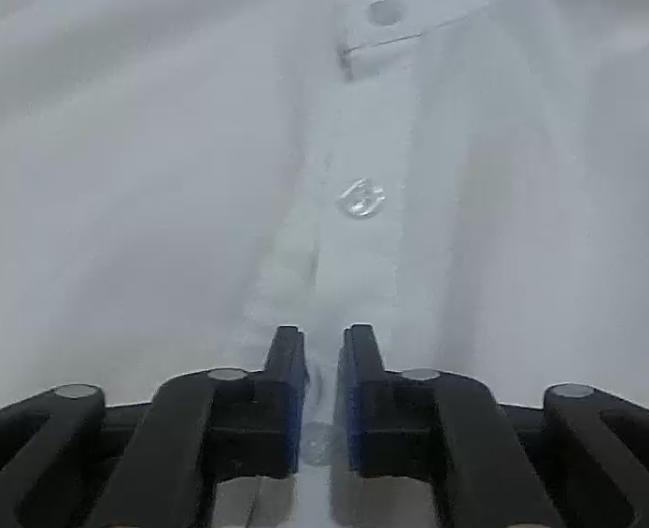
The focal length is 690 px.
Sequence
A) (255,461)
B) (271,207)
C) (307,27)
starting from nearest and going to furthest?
(255,461) → (271,207) → (307,27)

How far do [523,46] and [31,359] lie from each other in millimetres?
164

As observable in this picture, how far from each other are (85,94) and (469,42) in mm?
119

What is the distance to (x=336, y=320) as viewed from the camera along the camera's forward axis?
0.522ft

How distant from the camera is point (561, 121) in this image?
7.24 inches

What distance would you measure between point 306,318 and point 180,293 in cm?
3.1

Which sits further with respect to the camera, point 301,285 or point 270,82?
point 270,82

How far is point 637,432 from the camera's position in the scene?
0.078 m

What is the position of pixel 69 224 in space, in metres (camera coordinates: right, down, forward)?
(-0.066, -0.009, 0.173)

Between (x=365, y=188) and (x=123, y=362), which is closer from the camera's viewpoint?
(x=123, y=362)

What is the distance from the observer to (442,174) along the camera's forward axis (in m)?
0.181

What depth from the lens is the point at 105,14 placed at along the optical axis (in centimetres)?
21.2

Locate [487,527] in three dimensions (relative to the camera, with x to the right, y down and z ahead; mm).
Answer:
(16, 26, 63)

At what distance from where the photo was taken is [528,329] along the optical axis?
153 mm

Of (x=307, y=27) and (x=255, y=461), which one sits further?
(x=307, y=27)

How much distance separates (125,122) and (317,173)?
2.28 inches

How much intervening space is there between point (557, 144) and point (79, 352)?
13.4 cm

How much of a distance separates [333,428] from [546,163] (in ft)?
0.318

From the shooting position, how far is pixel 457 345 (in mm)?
153

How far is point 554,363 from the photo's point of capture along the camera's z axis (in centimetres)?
14.7

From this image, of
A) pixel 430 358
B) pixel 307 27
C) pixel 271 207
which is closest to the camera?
pixel 430 358

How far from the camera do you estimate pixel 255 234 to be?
6.83 inches

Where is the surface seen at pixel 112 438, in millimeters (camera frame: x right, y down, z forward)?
(-27, 23, 84)
